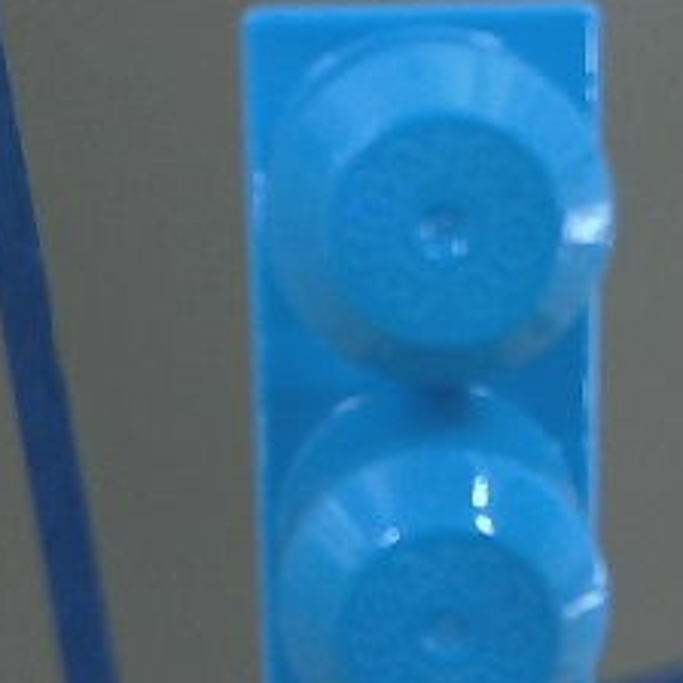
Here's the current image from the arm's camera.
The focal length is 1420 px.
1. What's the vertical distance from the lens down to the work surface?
11 in
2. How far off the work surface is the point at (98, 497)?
0 in
